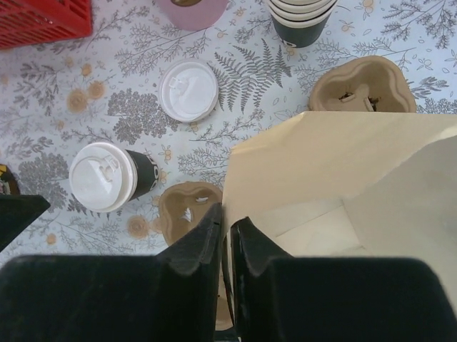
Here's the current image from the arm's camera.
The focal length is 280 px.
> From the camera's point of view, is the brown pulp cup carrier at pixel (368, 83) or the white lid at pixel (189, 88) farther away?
the white lid
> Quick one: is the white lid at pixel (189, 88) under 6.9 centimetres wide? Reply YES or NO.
NO
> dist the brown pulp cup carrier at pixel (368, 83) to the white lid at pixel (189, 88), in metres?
0.245 metres
